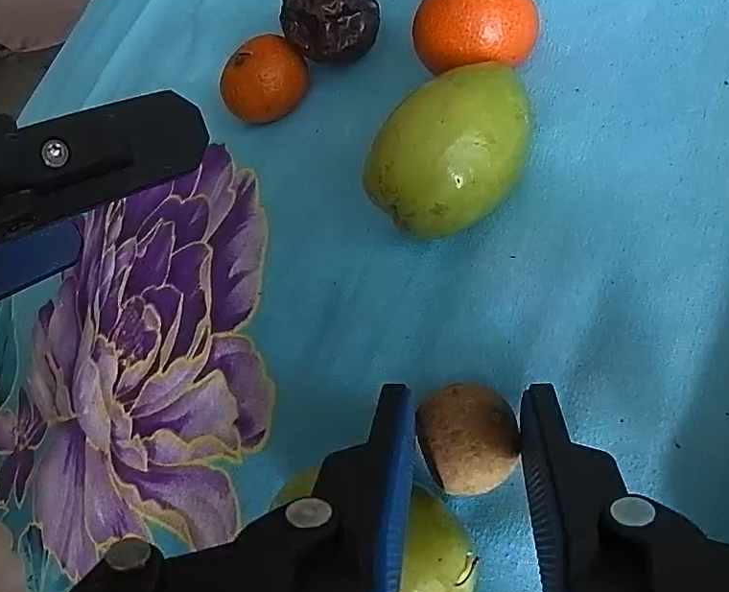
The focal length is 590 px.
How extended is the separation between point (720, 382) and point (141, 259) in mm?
214

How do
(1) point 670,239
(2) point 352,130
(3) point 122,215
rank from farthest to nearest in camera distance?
(3) point 122,215
(2) point 352,130
(1) point 670,239

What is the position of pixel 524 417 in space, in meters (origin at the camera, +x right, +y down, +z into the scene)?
(0.031, 0.024, 0.111)

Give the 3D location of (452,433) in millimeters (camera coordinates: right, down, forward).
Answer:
(18, 29, 122)

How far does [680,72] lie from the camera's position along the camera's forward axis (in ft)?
0.45

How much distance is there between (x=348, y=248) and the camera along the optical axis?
0.18 metres

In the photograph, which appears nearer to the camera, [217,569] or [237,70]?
[217,569]

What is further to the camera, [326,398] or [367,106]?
[367,106]

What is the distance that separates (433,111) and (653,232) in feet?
0.20

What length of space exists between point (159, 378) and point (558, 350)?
0.14 m

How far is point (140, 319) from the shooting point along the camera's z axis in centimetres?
22.3

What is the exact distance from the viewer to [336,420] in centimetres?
16.0

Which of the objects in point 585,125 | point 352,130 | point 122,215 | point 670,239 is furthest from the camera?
point 122,215

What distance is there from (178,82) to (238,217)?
113 millimetres

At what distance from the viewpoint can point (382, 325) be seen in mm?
162

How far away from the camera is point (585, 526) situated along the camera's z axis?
7.6 centimetres

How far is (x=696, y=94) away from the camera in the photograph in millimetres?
133

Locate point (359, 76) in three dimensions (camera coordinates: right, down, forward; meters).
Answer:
(-0.004, -0.080, 0.207)

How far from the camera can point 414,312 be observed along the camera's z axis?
0.16 metres

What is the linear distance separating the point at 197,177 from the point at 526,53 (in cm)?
14.4

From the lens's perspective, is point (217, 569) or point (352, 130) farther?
point (352, 130)

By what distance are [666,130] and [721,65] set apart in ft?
0.09

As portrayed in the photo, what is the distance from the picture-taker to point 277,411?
17.3 cm
